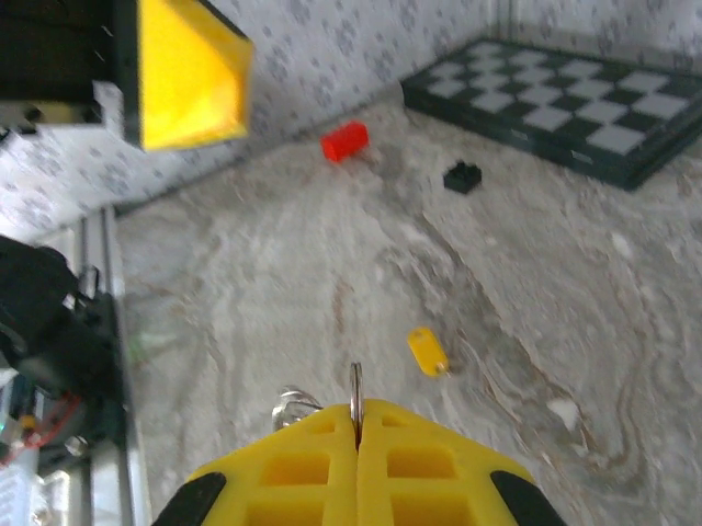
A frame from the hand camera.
<question>Give the true size of the small red block at (344, 141) along its longest axis.</question>
<answer>roughly 69 millimeters</answer>
<question>Compared to 50 millimeters, is the small yellow key tag at (428, 351) wider? (yes/no)</question>
<answer>no</answer>
<question>need width of the small red block at (344, 141)</question>
<answer>roughly 38 millimeters</answer>
<question>how far away is the small yellow key tag at (428, 351) from the camera in this shot</question>
<answer>roughly 347 millimeters</answer>
<question>Judging from the image, how far is the small yellow key tag at (428, 351) from the small red block at (344, 141)?</question>
<answer>roughly 340 millimeters</answer>
<question>Work out how far the small red block at (344, 141) is from the camera's viewpoint.</question>
<answer>roughly 581 millimeters</answer>
